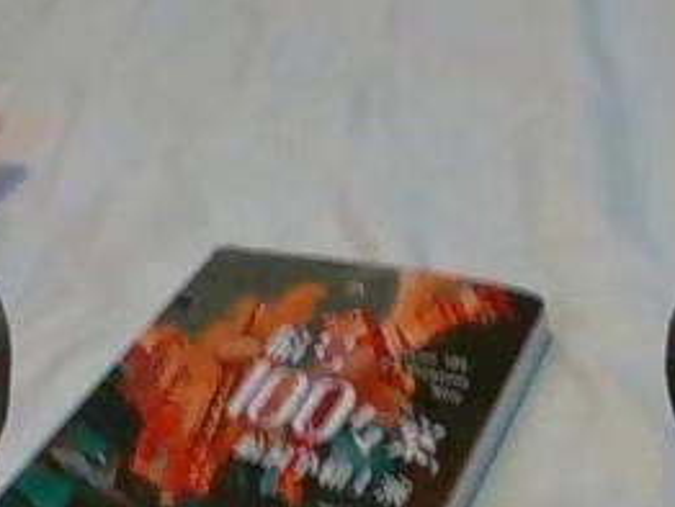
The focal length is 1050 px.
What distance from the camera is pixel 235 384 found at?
348 millimetres

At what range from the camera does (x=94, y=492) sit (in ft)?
1.070

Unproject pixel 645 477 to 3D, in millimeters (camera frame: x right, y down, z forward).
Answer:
(85, 62, 296)

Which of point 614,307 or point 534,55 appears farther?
point 534,55

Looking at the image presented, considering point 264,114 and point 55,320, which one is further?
point 264,114

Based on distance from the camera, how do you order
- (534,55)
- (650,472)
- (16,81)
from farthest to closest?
1. (16,81)
2. (534,55)
3. (650,472)

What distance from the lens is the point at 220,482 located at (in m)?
0.318

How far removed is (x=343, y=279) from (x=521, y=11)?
0.703ft

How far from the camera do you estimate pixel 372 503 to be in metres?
0.299

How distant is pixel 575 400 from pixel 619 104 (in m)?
0.162

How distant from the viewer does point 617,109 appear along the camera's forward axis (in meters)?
0.433

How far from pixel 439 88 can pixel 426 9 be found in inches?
3.40

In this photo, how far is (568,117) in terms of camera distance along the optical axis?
438 mm

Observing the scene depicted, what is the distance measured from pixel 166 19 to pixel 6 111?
0.378 feet

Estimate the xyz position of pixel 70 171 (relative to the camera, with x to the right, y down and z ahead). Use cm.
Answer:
(-13.3, -4.1, 50.4)

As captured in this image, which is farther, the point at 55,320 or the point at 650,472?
the point at 55,320

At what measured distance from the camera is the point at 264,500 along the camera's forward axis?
12.15 inches

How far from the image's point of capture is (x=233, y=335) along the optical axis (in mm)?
366

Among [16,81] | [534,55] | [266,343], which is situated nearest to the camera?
[266,343]

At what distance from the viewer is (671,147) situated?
405 millimetres

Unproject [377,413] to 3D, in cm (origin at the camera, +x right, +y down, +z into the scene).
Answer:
(1.2, 4.9, 32.3)

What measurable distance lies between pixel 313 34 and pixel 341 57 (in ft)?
0.124

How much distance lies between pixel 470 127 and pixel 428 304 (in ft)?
0.409
